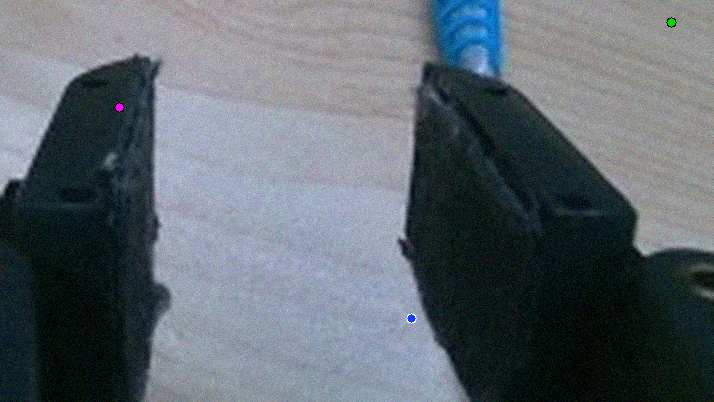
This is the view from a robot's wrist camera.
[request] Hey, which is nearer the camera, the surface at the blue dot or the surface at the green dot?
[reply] The surface at the blue dot
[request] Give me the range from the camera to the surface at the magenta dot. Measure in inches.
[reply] 3.6 inches
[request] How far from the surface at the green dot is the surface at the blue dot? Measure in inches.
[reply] 3.8 inches
